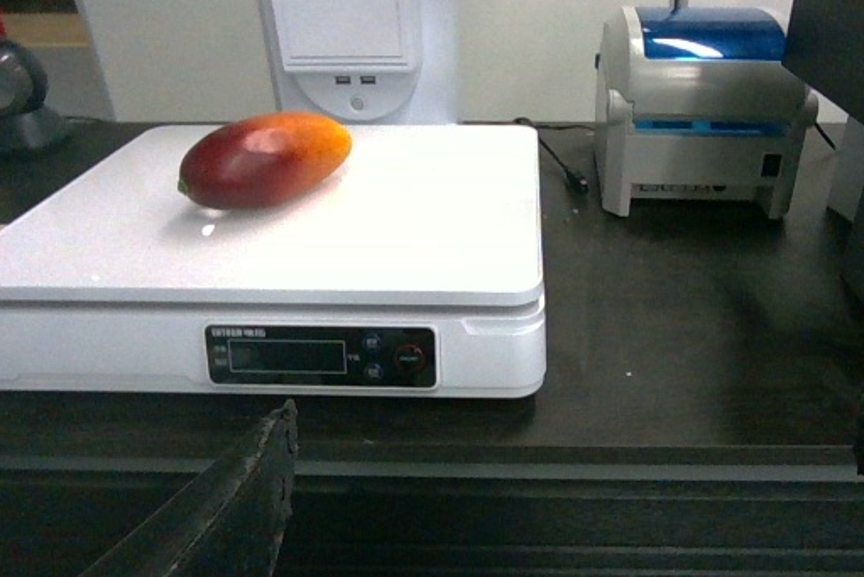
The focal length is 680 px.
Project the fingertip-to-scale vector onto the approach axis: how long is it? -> Approx. 24.4 centimeters
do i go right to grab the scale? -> No
